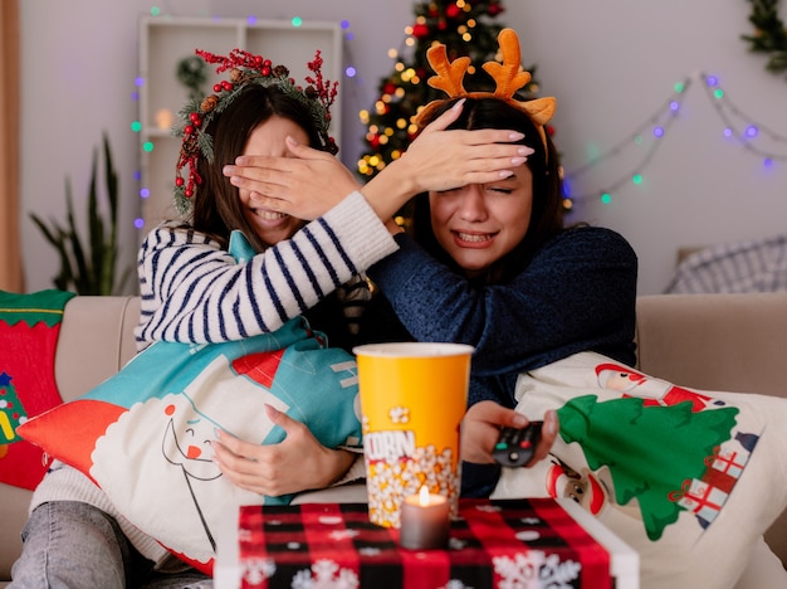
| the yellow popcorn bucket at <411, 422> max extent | 0.19 m |
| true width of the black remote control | 0.05 m |
